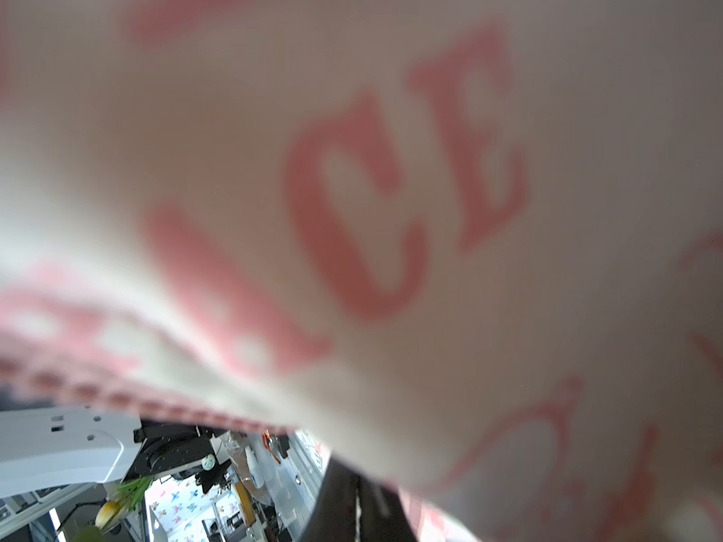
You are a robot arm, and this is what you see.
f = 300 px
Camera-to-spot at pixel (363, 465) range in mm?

74 millimetres

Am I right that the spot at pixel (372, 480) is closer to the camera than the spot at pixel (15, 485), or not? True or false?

True

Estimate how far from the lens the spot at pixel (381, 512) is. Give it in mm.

67 millimetres

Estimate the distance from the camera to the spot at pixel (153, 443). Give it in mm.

327 millimetres

